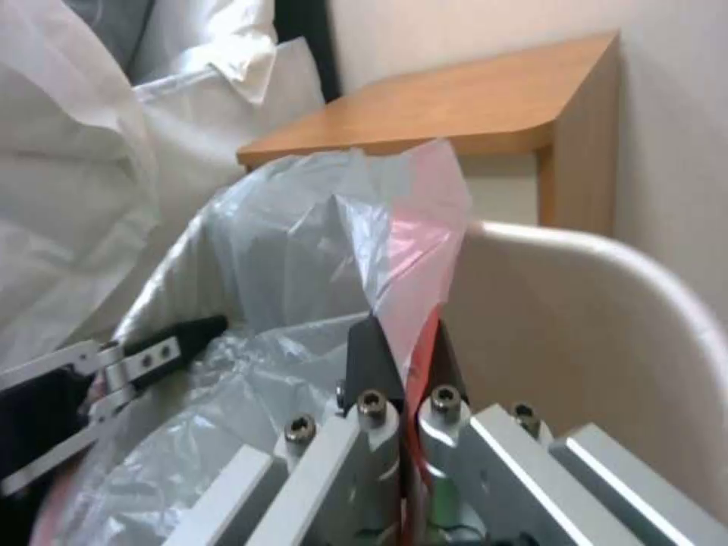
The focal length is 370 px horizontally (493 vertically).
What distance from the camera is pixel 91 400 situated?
0.176 meters

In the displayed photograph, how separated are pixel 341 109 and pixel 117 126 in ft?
0.921

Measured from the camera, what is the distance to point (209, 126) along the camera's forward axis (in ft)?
1.734

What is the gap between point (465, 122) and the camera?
0.301 meters

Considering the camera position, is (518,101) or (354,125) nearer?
(518,101)

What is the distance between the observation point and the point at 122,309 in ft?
1.360

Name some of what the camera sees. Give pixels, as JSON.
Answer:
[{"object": "pink band", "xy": [414, 227]}]

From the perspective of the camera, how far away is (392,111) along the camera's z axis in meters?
0.416

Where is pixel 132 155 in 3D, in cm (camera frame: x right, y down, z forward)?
(-22.7, -8.8, 36.0)

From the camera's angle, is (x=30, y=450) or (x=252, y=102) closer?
(x=30, y=450)

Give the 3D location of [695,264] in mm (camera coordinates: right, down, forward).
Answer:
(471, -11, 517)

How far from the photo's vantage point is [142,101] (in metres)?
0.467

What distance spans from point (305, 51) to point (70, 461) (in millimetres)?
641

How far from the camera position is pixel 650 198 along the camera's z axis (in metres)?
0.518

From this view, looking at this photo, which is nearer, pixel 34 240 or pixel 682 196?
pixel 34 240

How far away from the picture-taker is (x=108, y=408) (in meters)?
0.179

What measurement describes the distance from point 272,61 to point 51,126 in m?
0.328

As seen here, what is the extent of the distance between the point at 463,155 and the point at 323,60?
0.516 metres
